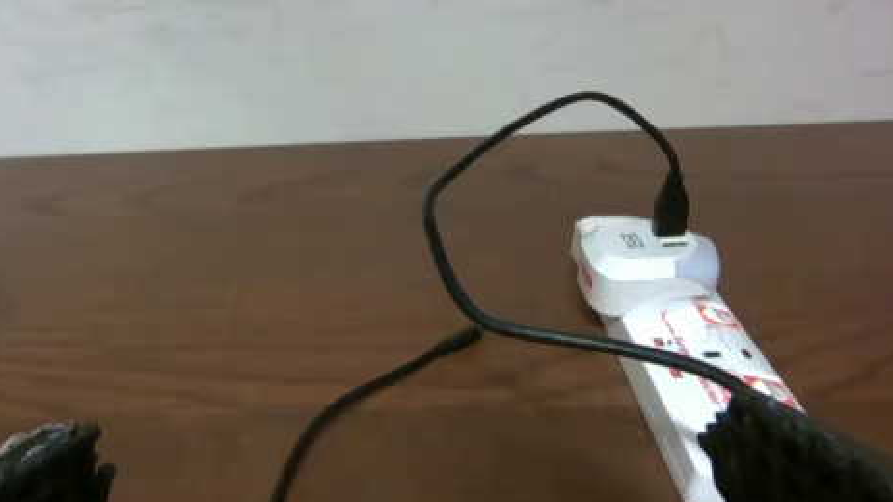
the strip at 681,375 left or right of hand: Right
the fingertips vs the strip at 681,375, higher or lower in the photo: Lower
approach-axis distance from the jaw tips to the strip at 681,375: 172 mm
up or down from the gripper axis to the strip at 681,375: Down
